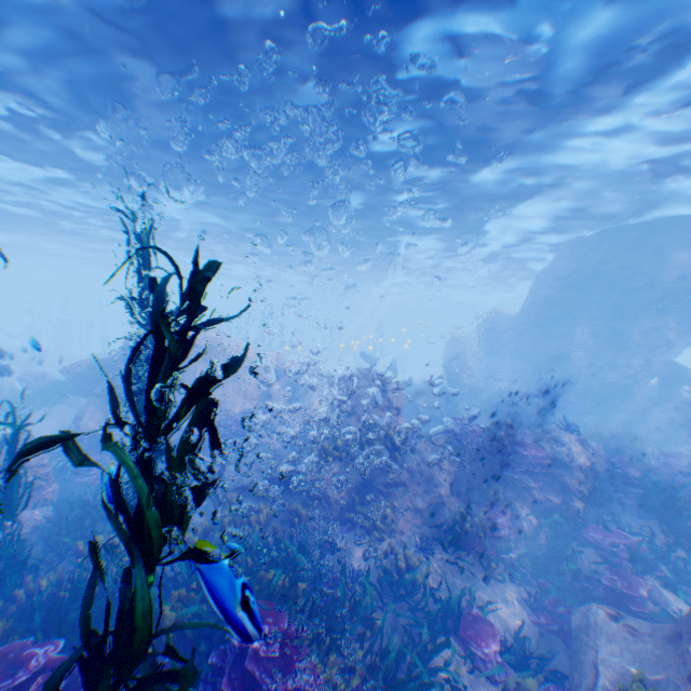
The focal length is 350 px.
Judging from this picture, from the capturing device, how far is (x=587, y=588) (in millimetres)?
7891

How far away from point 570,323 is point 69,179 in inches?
1175

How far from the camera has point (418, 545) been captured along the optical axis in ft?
27.4

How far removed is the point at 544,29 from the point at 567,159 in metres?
6.40

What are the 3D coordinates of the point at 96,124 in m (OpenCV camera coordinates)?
(-9.17, -8.13, 12.73)

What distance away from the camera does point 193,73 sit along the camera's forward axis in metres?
9.77

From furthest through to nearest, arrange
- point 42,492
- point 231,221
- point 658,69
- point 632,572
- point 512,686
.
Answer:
point 231,221 → point 42,492 → point 658,69 → point 632,572 → point 512,686

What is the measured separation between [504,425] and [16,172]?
25.3 m

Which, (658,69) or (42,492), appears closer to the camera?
(658,69)

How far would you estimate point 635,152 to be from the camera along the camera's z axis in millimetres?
12078

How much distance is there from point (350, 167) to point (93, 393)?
48.8ft

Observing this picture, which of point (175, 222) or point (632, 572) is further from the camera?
point (175, 222)

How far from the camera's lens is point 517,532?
8773mm

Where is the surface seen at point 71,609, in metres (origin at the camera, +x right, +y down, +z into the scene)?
(-4.93, 4.76, 6.23)

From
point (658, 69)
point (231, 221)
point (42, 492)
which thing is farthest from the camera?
point (231, 221)

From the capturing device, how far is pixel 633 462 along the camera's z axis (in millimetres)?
11547

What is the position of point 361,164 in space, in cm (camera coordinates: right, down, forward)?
(65, -749, 1431)

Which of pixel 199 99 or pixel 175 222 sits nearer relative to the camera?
pixel 199 99

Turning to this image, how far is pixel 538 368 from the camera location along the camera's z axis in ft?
77.5

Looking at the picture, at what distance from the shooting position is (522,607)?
7641 millimetres

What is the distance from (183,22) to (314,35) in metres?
3.09

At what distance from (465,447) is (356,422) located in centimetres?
321

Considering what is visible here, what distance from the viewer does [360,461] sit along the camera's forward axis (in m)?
9.29
